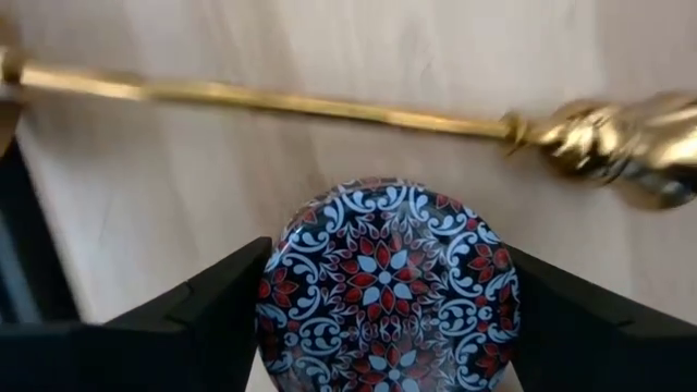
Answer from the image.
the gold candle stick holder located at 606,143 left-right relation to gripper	right
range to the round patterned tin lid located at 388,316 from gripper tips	0.030 m
